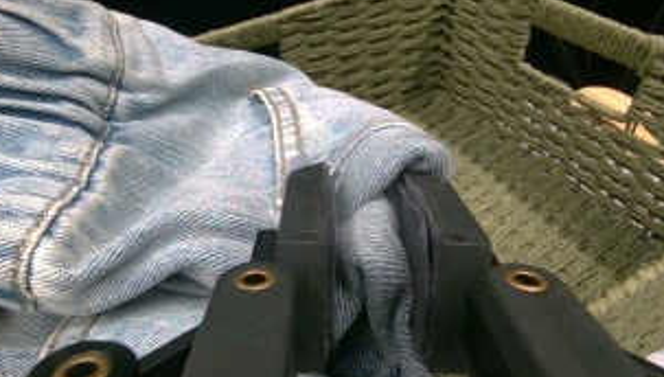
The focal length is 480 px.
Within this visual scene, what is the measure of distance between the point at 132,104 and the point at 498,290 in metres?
0.128

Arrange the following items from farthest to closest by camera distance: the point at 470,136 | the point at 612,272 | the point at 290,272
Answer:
the point at 470,136
the point at 612,272
the point at 290,272

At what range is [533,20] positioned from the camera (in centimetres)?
30.5

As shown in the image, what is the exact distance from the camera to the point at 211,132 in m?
0.162

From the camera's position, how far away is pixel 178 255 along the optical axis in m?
0.114

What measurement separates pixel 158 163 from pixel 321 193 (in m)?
0.073

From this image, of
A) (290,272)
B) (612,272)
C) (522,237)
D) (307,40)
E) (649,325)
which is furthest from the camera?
(307,40)

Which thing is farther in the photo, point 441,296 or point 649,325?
point 649,325

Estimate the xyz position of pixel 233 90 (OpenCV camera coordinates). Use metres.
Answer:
(-0.035, -0.034, 0.168)

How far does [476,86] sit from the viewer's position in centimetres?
37.6

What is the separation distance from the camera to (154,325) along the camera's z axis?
11.1 cm

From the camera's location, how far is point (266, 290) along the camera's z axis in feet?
0.231

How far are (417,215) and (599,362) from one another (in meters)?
0.041

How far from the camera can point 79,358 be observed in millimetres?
59

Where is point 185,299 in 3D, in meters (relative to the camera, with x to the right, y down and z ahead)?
(-0.037, 0.028, 0.119)

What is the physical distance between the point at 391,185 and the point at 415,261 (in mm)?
26

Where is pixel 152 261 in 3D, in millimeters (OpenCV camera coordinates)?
(-43, 18, 114)

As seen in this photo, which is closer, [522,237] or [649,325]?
[649,325]

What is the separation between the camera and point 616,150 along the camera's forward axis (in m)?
0.289

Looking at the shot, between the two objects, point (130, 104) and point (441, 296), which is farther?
point (130, 104)

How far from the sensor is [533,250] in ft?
0.972

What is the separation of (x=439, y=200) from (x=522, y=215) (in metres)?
0.249

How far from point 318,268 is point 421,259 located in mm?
19
